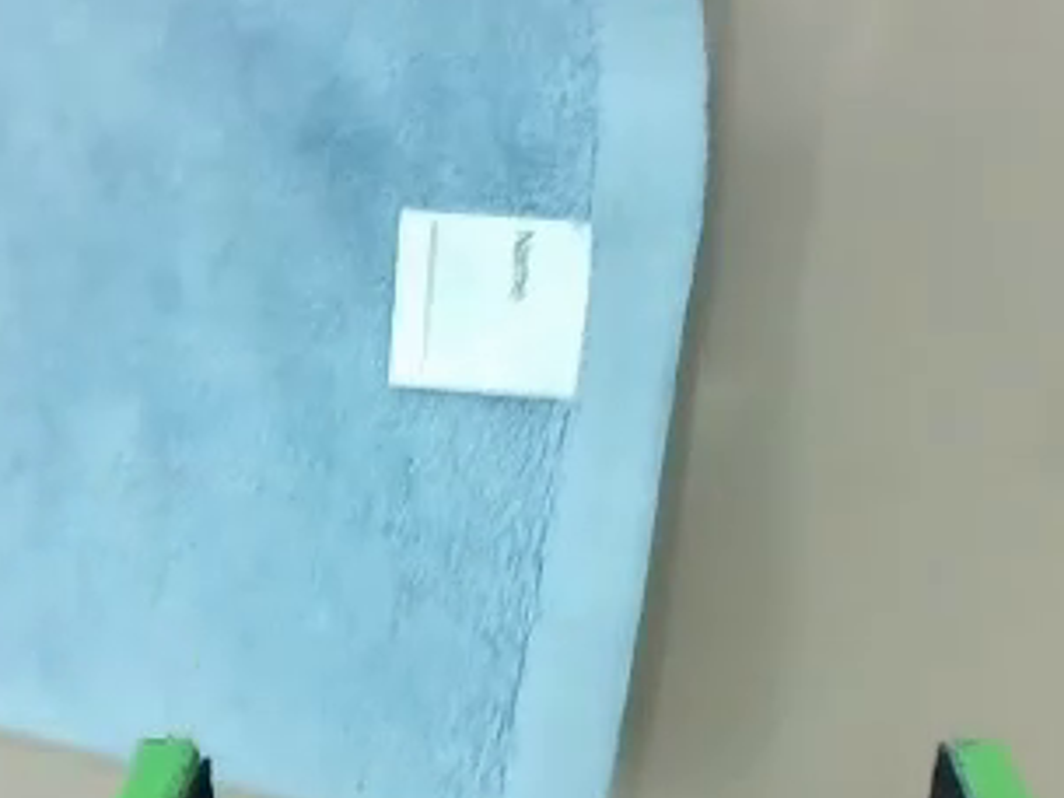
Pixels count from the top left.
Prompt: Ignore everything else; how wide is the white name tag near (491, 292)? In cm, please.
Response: about 3.5 cm

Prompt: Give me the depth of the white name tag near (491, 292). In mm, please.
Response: about 229 mm

